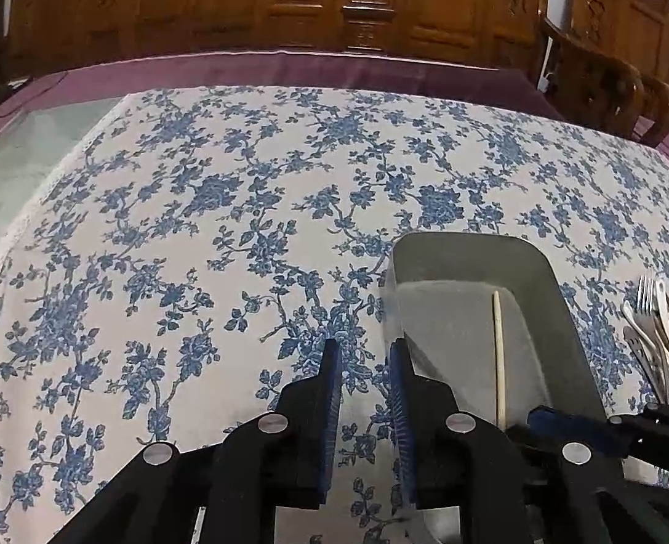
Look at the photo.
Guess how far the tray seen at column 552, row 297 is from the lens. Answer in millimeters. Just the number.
241
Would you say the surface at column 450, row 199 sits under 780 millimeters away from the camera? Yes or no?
yes
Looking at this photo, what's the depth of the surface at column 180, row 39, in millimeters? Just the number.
1014
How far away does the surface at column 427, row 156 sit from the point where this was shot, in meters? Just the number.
0.429
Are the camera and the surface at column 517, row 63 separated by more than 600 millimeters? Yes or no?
yes
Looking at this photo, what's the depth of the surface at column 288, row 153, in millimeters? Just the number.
419
